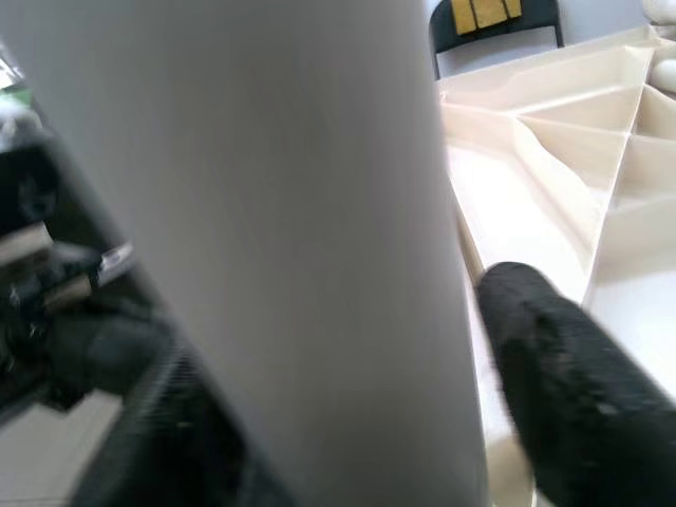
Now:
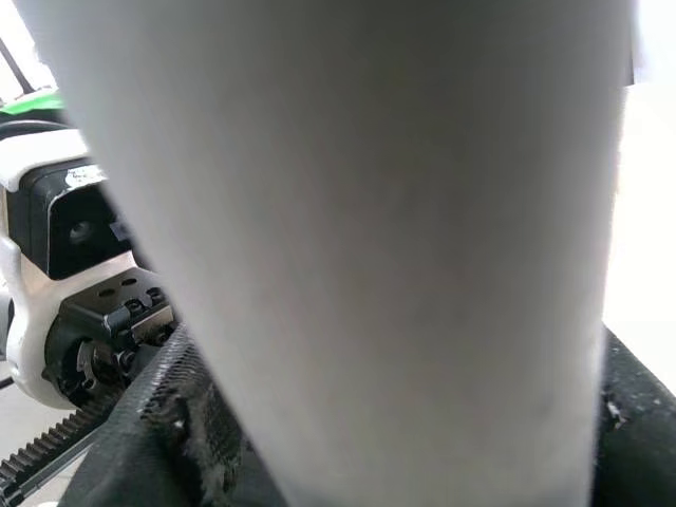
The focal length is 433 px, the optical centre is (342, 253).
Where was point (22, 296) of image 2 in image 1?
out of view
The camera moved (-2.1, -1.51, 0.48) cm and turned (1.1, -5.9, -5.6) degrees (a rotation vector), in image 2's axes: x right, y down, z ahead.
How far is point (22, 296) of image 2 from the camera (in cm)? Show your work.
Match in image 1: out of view, so can't triangulate
Depth ≈ 14.2 cm
